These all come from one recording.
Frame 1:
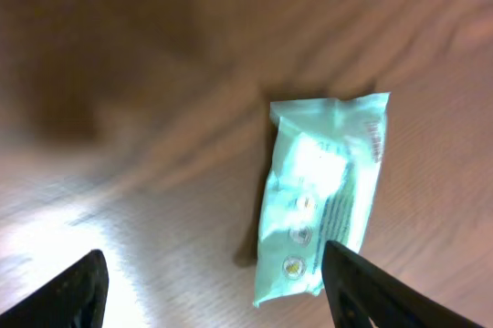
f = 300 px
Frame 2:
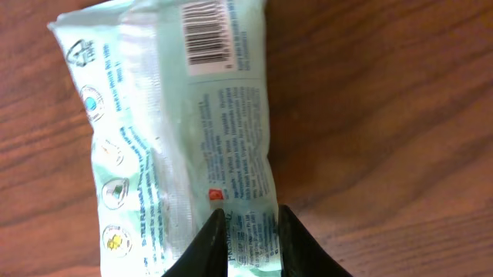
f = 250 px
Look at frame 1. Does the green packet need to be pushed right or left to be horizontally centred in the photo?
left
